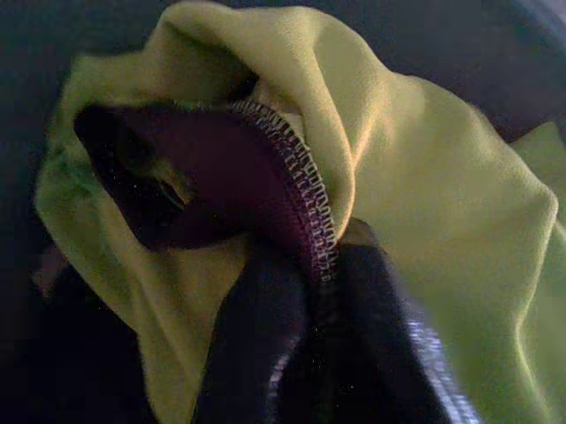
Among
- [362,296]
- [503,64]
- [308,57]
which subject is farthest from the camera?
[503,64]

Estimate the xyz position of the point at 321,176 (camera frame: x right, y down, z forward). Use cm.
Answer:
(0.8, -0.8, 7.4)

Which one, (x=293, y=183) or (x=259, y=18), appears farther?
(x=259, y=18)

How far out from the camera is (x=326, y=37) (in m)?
0.103

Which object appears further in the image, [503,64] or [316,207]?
[503,64]

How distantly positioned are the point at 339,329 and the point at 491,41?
19.2 cm

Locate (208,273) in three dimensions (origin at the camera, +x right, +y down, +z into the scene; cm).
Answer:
(-2.1, 1.7, 9.9)

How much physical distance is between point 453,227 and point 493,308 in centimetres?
2.5

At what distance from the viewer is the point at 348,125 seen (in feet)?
0.303

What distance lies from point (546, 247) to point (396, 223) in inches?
1.75

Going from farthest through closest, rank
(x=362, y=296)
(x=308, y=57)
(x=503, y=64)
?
1. (x=503, y=64)
2. (x=308, y=57)
3. (x=362, y=296)

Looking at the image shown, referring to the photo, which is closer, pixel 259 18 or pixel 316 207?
pixel 316 207

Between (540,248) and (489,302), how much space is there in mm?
24

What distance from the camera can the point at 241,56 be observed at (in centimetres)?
8.9

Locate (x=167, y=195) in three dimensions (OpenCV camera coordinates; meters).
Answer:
(-0.040, -0.006, 0.122)

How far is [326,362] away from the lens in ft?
0.211

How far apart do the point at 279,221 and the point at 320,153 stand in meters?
0.018

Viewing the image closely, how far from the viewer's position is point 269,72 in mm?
84

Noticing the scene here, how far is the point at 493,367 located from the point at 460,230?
3.8 centimetres

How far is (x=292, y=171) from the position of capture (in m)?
0.065

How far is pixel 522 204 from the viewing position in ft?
0.347

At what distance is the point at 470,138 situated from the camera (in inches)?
4.63

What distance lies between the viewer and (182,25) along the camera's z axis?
97mm
